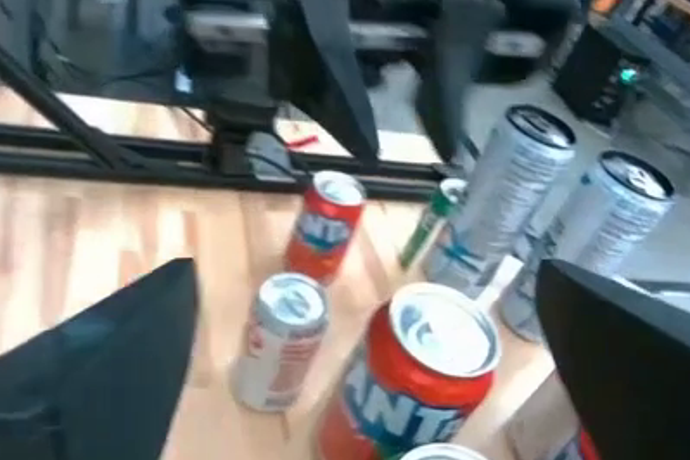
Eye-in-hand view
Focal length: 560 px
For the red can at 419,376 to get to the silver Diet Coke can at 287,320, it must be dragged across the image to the left.
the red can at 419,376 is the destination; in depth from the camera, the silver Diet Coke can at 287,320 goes closer
